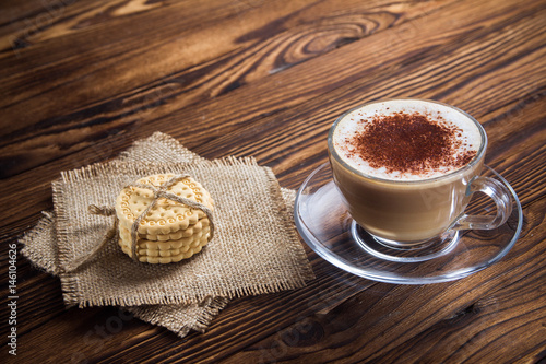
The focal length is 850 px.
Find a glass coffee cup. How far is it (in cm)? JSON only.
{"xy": [413, 173], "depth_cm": 49.0}
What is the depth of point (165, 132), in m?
0.659
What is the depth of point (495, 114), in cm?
64.0
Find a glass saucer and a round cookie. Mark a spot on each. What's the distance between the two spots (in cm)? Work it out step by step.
Glass saucer: pixel (394, 261), depth ≈ 50.7 cm
Round cookie: pixel (163, 207), depth ≈ 53.1 cm
Difference in the image plane ≈ 14.5 cm
Depth difference = 53.1 - 50.7 = 2.4 cm
Total distance = sqrt(difference in the image plane^2 + depth difference^2) = sqrt(14.5^2 + 2.4^2) = 14.7 cm
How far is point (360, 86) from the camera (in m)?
0.692
